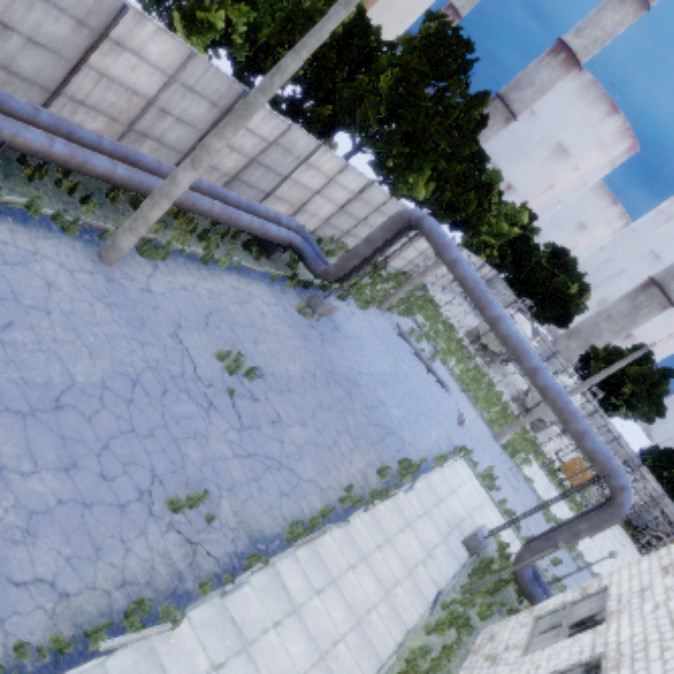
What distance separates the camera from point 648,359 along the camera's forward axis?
6351 centimetres

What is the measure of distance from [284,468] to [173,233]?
7651 millimetres

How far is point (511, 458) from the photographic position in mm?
37131

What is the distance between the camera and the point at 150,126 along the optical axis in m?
19.4

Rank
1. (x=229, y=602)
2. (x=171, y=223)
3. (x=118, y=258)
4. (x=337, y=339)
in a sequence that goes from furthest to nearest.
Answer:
(x=337, y=339), (x=171, y=223), (x=118, y=258), (x=229, y=602)

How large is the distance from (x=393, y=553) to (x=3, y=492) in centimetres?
1172

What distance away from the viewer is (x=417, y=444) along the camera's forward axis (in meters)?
25.4

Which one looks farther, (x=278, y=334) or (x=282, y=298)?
(x=282, y=298)

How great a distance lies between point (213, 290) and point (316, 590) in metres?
9.22

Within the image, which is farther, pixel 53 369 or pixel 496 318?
pixel 496 318

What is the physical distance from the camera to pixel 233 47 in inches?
875

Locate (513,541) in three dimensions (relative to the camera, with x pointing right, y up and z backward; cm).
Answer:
(710, -856, -2760)

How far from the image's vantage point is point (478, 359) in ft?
163

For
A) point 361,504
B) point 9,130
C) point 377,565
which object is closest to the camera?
point 9,130

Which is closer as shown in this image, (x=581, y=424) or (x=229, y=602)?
(x=229, y=602)

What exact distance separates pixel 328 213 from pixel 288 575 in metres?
21.8

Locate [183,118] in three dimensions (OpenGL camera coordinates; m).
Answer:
(-4.81, 6.64, -20.04)

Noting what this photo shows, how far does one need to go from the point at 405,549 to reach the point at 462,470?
10208mm

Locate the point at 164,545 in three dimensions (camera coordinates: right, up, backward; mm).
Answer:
(-2947, -3581, -10499)

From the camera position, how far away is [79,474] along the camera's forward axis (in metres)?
9.89

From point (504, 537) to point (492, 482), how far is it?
294cm

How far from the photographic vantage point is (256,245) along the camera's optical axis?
24.6 m

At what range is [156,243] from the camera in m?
17.7
